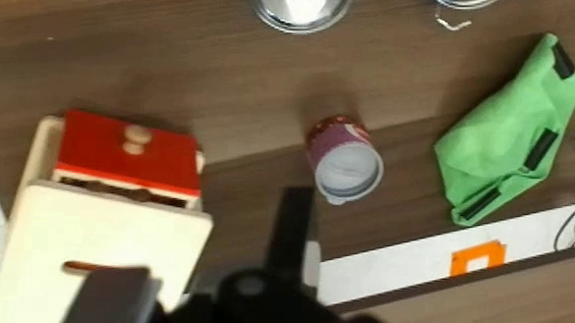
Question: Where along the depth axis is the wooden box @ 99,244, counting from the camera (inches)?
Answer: 25.4 inches

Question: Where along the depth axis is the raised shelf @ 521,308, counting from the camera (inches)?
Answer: 34.6 inches

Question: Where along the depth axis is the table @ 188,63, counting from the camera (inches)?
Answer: 26.7 inches

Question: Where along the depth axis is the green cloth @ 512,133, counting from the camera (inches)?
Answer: 29.0 inches

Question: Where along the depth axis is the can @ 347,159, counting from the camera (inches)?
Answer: 27.8 inches

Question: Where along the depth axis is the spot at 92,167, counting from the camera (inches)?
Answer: 24.7 inches

